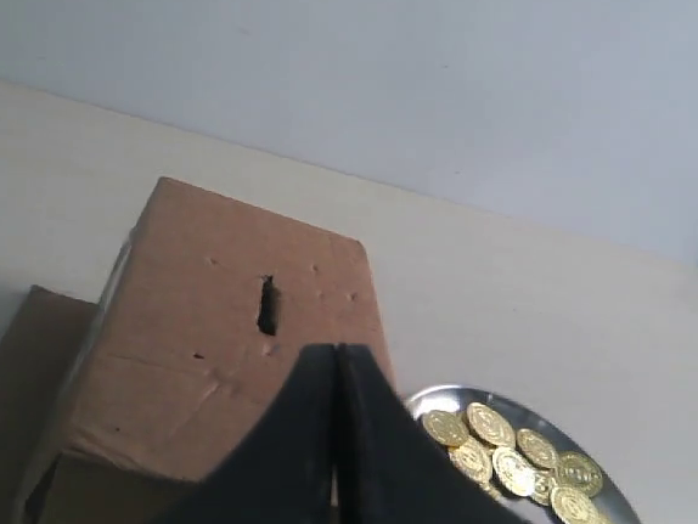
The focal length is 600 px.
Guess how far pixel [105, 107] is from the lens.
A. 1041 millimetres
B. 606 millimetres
B

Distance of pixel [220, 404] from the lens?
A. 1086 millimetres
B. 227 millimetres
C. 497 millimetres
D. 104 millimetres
B

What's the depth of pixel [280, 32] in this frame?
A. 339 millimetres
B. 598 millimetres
B

